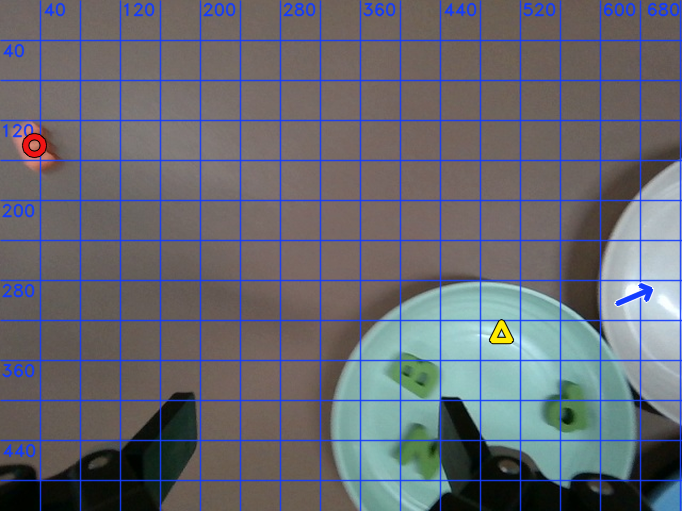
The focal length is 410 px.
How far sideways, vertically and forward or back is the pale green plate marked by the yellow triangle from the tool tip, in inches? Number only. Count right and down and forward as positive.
+4.7, +0.0, +4.9
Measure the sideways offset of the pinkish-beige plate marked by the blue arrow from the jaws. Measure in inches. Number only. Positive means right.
+8.7
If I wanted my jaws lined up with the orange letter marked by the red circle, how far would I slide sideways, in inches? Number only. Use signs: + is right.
-8.7
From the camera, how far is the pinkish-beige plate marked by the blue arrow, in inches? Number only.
11.1
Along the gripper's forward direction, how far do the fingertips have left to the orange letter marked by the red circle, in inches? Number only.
6.0
